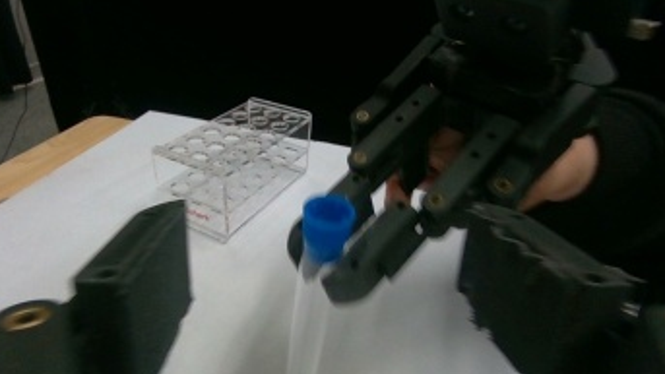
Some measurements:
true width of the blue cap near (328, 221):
1.5 centimeters
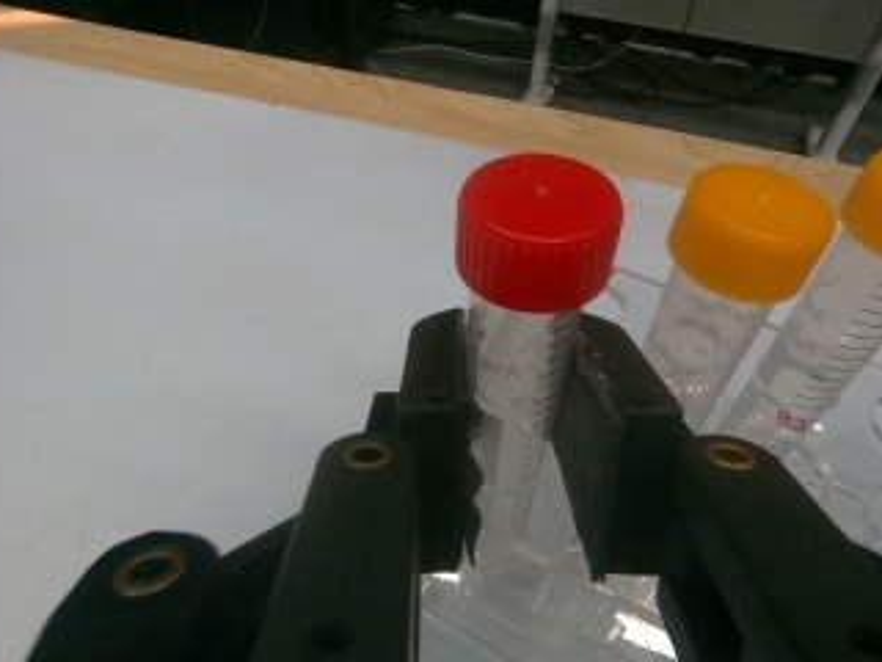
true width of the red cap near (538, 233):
1.8 centimeters
